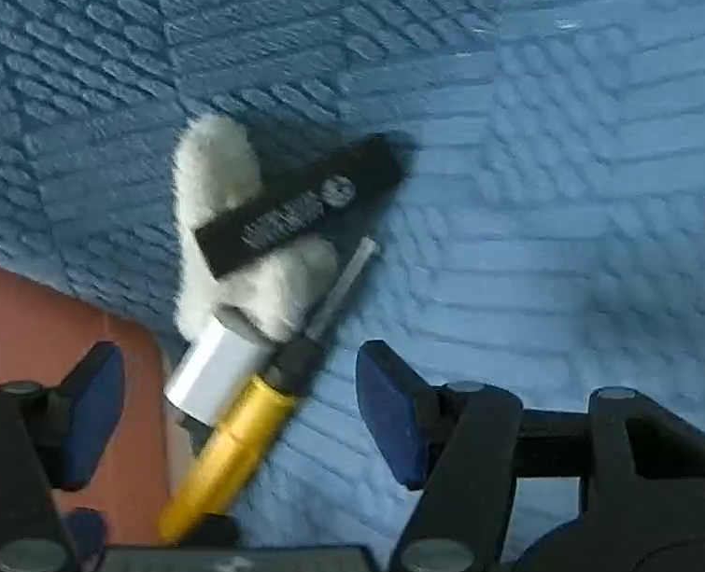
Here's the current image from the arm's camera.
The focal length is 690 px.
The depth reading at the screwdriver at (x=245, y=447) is 29.1 cm.
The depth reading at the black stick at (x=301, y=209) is 27.2 cm.
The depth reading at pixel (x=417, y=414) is 10.3 cm.
